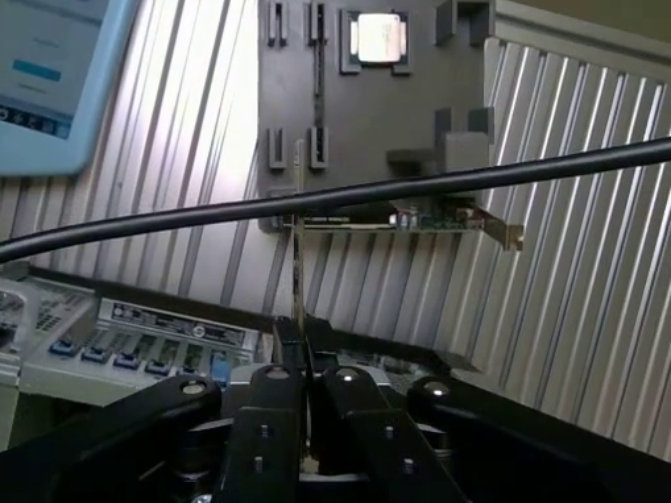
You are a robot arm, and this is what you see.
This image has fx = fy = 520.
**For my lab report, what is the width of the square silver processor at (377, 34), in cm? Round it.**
Approximately 5 centimeters.

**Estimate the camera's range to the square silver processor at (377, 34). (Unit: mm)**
Approximately 456 millimeters.

